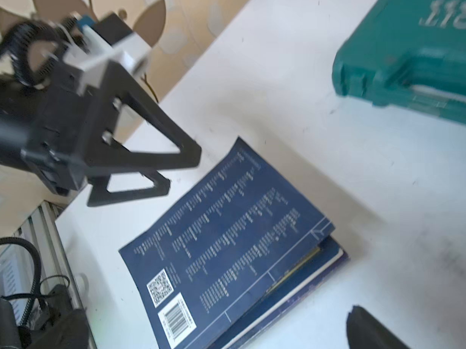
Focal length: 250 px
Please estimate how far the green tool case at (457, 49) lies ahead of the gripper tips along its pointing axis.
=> Approx. 20.8 centimetres
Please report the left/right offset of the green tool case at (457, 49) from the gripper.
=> 23.1 centimetres to the right
